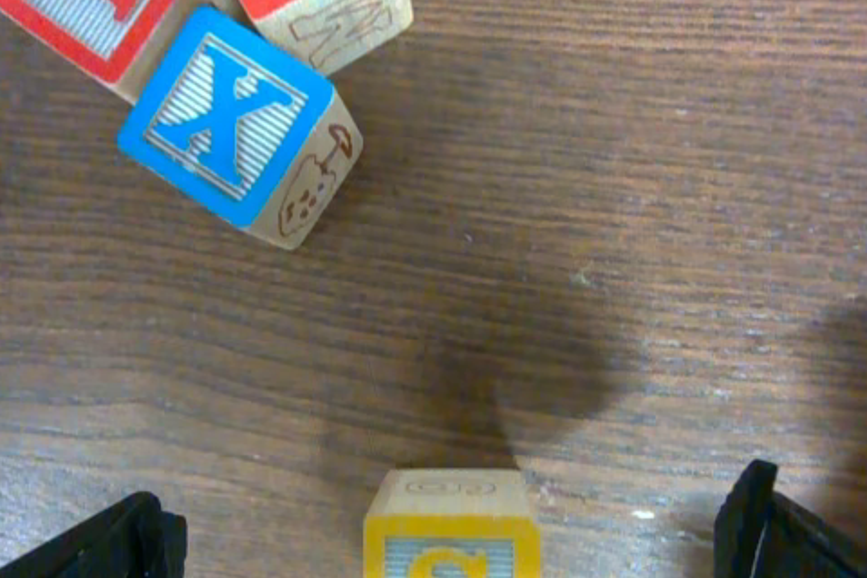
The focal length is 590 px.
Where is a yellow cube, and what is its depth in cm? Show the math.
Position in the image: (450, 524)
Endpoints: (365, 556), (539, 556)
Size in the image = 539 - 365 = 174 px
Physical size ~ 3.0 cm
Depth = focal length * physical size / size in the image = 590 * 3.0 / 174 = 10.2 cm
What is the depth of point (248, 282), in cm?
13.8
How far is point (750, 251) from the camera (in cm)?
12.9
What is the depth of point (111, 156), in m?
0.141
